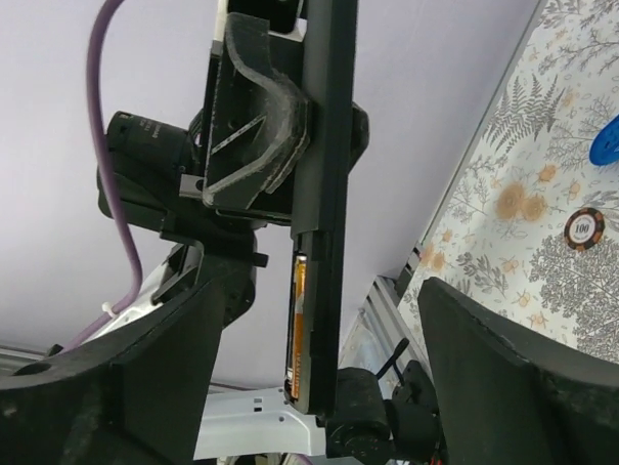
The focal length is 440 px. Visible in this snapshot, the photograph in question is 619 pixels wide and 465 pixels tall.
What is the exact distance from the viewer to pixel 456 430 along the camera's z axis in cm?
10.8

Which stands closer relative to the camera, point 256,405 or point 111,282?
point 256,405

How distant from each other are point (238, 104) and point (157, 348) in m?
0.148

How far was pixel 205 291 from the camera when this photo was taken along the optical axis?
0.128m

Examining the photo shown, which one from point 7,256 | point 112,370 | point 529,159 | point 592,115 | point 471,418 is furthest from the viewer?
point 7,256

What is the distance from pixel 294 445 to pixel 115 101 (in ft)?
1.606

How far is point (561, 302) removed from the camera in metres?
0.393

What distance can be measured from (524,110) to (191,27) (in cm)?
43.4

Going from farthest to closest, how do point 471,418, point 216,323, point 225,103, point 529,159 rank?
point 529,159 > point 225,103 > point 216,323 > point 471,418

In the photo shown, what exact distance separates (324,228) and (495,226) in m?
0.433

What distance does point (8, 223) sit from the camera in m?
0.650

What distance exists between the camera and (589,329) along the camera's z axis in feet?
1.176

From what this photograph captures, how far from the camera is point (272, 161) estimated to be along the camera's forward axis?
16.0 centimetres

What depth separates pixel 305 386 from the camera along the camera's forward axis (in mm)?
130

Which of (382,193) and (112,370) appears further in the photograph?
(382,193)

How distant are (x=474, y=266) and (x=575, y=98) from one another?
0.211m

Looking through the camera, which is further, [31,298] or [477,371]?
[31,298]

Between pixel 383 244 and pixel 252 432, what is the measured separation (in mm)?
410

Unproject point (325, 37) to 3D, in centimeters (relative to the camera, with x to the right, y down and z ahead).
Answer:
(0.5, -6.4, 14.4)

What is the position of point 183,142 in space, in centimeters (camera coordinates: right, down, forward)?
(-8.2, -5.8, 29.0)

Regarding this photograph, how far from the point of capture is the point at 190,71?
60.3 centimetres

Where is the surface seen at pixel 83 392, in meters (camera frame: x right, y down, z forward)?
(-0.033, 0.023, 0.065)

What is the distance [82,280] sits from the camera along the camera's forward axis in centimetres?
70.1
